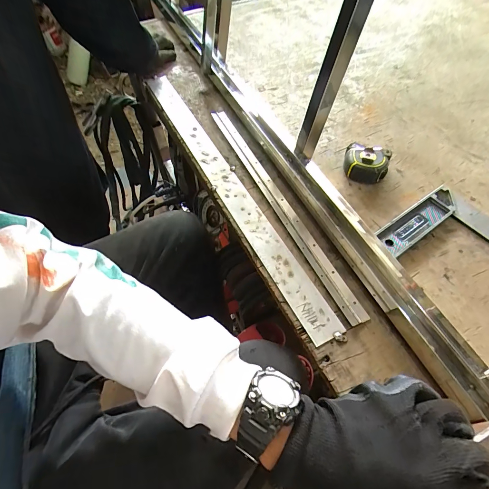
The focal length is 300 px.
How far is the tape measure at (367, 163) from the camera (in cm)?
51.9
